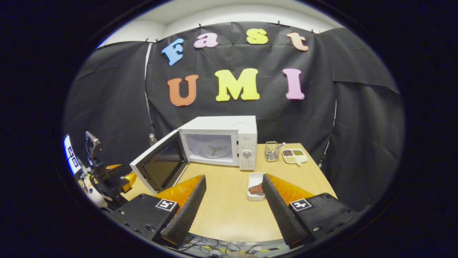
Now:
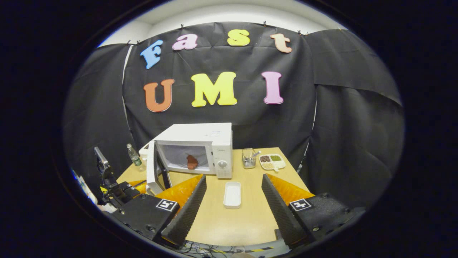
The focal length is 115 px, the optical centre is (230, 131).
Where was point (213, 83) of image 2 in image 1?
[236, 78]
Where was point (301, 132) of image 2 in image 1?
[322, 129]
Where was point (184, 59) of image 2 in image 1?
[207, 56]
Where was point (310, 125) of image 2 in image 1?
[331, 123]
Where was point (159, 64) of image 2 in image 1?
[181, 61]
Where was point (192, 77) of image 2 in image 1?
[216, 73]
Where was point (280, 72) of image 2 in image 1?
[300, 69]
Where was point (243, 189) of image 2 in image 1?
hidden
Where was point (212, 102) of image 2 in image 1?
[235, 97]
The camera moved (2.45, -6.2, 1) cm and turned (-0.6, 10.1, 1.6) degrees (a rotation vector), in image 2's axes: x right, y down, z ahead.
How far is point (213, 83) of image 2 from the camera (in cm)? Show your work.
Match in image 1: (236, 78)
Lens distortion: too large to triangulate
Depth by eye ≈ 83.9 cm
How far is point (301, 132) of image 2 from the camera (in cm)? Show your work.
Match in image 1: (322, 129)
Lens distortion: too large to triangulate
Depth by eye ≈ 92.4 cm
